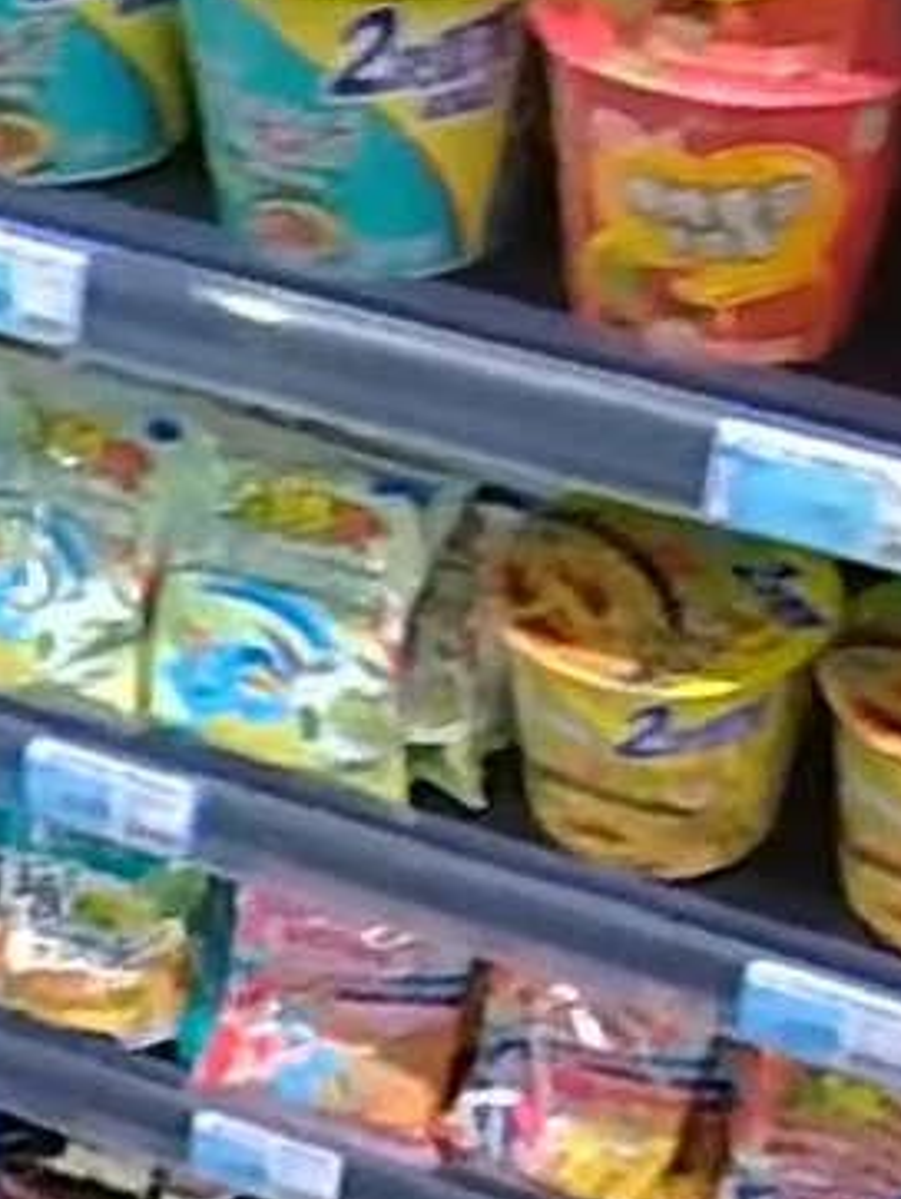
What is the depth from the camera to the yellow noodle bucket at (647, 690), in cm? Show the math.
Opposite edges: (664, 515), (664, 883)
Real span parallel to the image plane ≈ 15.1 cm
Apparent span = 883 − 515 = 368 px
Focal length ≈ 2210 px
Depth = focal length × real span / apparent span = 2210 × 15.1 / 368 = 90.7 cm
